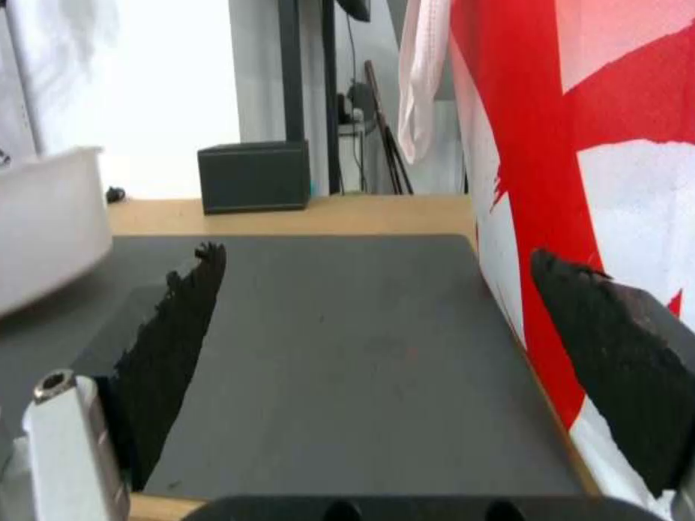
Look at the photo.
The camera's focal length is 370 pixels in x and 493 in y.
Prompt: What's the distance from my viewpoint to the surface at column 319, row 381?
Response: 11 inches.

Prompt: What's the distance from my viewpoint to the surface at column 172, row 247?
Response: 22 inches.

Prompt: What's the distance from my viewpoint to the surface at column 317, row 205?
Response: 30 inches.

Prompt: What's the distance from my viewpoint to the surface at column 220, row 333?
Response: 14 inches.

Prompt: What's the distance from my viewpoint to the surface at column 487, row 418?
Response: 10 inches.

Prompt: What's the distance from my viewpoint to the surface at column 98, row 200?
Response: 17 inches.

